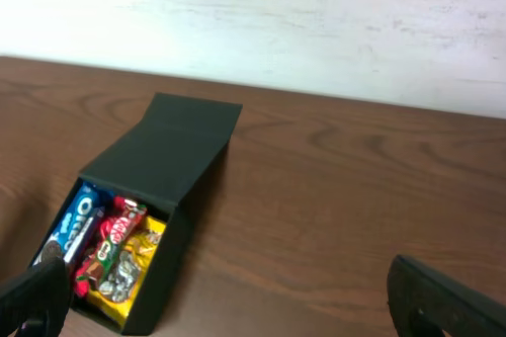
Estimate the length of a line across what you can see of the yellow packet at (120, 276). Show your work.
Actual size ≈ 15.0 cm
Edges: (104, 312), (147, 216)
Size in the image = sqrt((147 - 104)^2 + (312 - 216)^2) = 105 px
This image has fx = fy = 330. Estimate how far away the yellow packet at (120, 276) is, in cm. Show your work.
Depth = focal length * actual size / size in the image = 330 * 15.0 / 105 = 47.1 cm
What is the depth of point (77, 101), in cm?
76.2
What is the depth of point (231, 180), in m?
0.563
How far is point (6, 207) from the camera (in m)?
0.664
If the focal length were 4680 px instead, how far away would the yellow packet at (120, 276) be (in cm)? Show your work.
Depth = focal length * actual size / size in the image = 4680 * 15.0 / 105 = 668.6 cm
